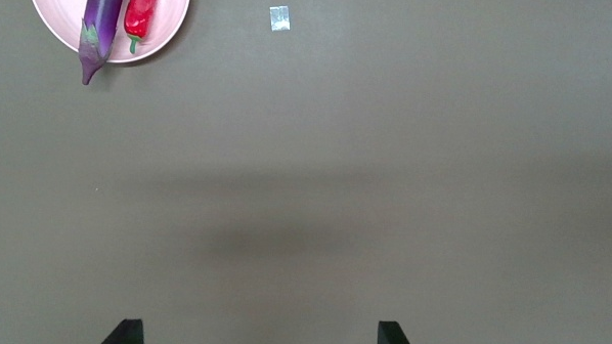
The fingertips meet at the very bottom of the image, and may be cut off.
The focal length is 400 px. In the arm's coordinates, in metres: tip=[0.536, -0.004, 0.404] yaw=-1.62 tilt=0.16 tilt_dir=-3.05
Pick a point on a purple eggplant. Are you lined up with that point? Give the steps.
Purple eggplant: pixel (101, 28)
Spot straight below the gripper: (273, 150)
Error right in the picture ≈ -0.198 m
Error up in the picture ≈ 0.164 m
Picture right, in the arm's axes = (cos(yaw), sin(yaw)) = (cos(-1.62), sin(-1.62)) = (-0.049, -0.999)
Picture up, in the arm's axes = (-sin(yaw), cos(yaw)) = (0.999, -0.049)
Move = error right · picture right + error up · picture up = -0.198 · (-0.049, -0.999) + 0.164 · (0.999, -0.049) = (0.174, 0.190) m
New position = tip + move = (0.536, -0.004) + (0.174, 0.190) = (0.710, 0.186) m
Length of the move = √(0.174² + 0.190²) = 0.258 m
Lined up (within 0.02 m)? 0.258 ≥ 0.02, so no
